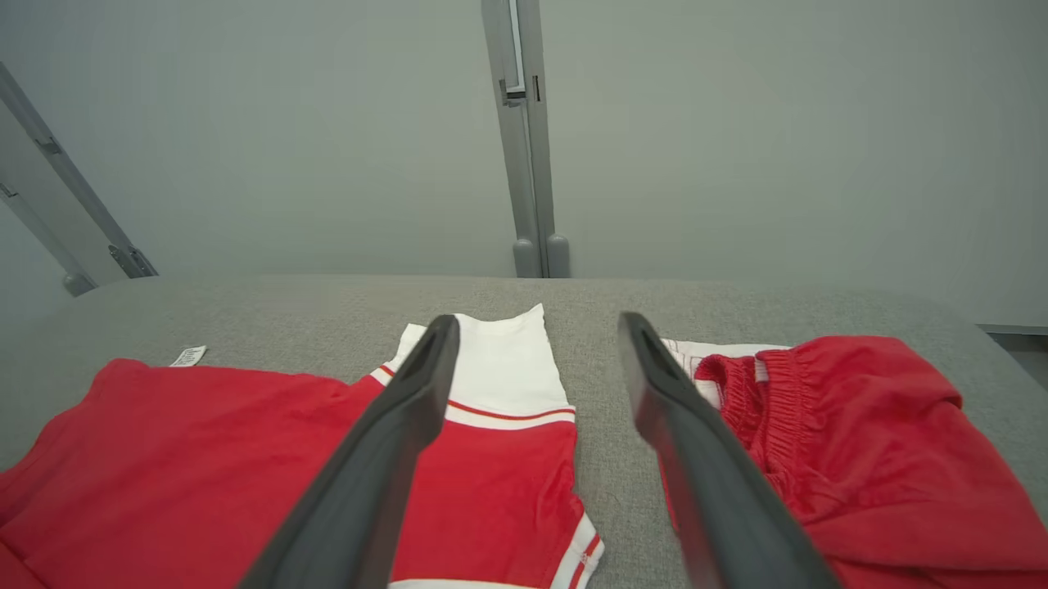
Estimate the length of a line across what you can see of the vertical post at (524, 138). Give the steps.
Physical size ≈ 6.4 cm
Edges: (502, 141), (548, 135)
Size in the image = sqrt((548 - 502)^2 + (141 - 135)^2) = 46 px
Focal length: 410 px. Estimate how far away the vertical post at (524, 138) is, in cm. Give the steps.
Distance = focal length * physical size / size in the image = 410 * 6.4 / 46 = 57.0 cm
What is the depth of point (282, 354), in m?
0.331
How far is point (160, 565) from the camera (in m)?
0.191
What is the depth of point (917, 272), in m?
0.577
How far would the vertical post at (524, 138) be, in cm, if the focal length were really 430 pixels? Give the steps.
Distance = focal length * physical size / size in the image = 430 * 6.4 / 46 = 59.8 cm
